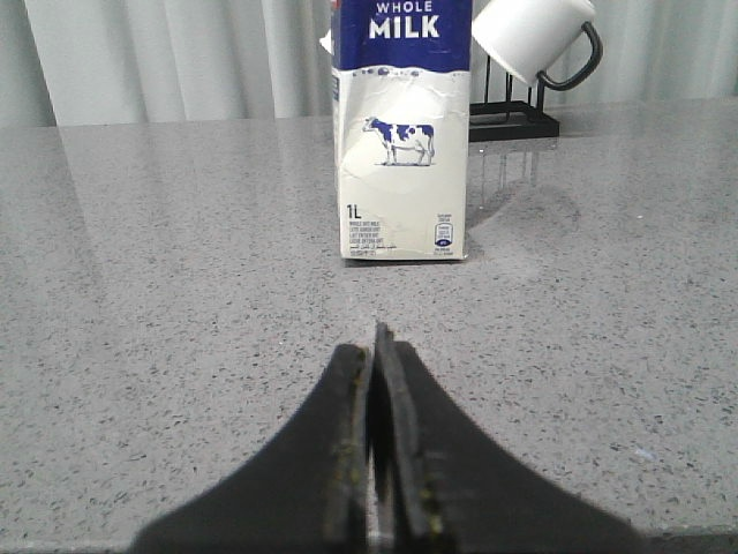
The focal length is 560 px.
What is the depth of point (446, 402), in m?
0.091
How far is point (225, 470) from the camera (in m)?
0.212
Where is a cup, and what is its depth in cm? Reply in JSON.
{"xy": [524, 34], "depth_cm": 52.1}
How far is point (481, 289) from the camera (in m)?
0.310
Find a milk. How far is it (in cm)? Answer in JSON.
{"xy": [400, 52], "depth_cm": 29.1}
